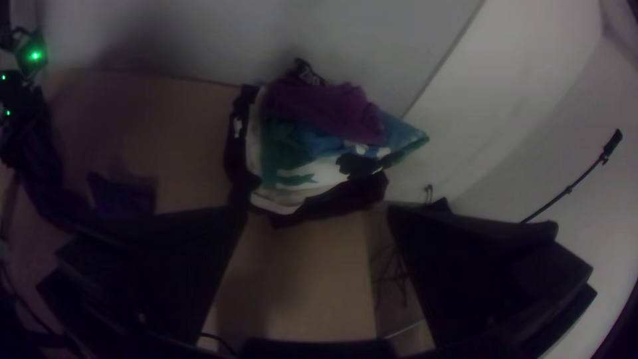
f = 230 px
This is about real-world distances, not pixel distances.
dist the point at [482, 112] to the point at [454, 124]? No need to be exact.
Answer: 16 centimeters
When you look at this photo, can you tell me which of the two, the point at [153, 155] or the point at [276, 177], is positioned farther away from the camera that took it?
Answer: The point at [153, 155]
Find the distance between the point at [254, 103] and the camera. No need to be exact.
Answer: 41 centimeters
